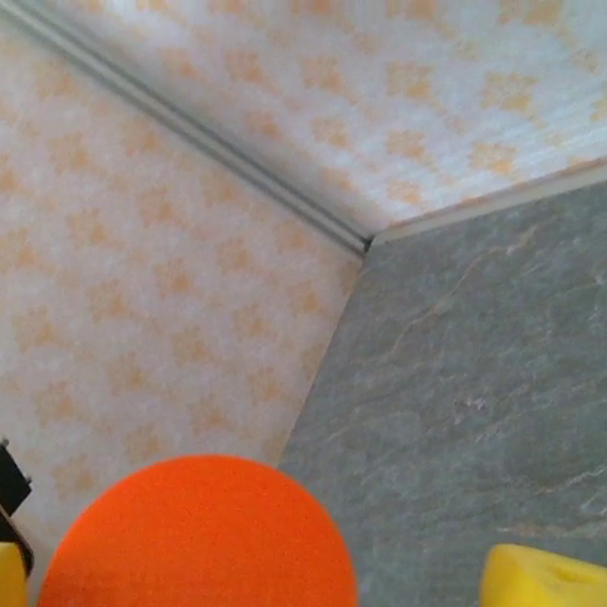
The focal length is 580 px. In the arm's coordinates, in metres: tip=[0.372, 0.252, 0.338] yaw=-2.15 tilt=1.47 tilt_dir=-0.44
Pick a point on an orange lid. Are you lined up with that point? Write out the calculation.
Orange lid: pixel (199, 589)
Spot straight below the gripper: (263, 575)
Offset right in the picture ≈ -0.009 m
Offset up in the picture ≈ -0.001 m
Picture right, in the arm's axes = (cos(yaw), sin(yaw)) = (cos(-2.15), sin(-2.15)) = (-0.547, -0.837)
Picture up, in the arm's axes = (-sin(yaw), cos(yaw)) = (0.837, -0.547)
Move = offset right * picture right + offset up * picture up = -0.009 * (-0.547, -0.837) + (-0.001) * (0.837, -0.547) = (0.004, 0.008) m
Target = tip + move = (0.372, 0.252) + (0.004, 0.008) = (0.376, 0.260) m
Distance to move = sqrt(0.004^2 + 0.008^2) = 0.009 m
Lined up (within 0.02 m)? 0.009 < 0.02, so yes
